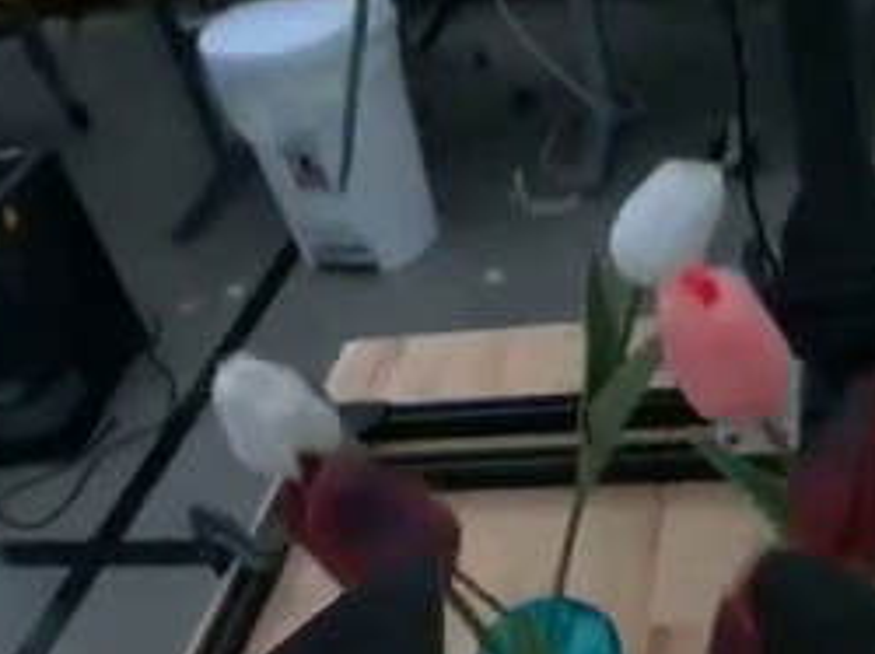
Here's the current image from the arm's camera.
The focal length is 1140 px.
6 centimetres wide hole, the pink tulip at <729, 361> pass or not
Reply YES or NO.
YES
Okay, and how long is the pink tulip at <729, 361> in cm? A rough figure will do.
about 5 centimetres
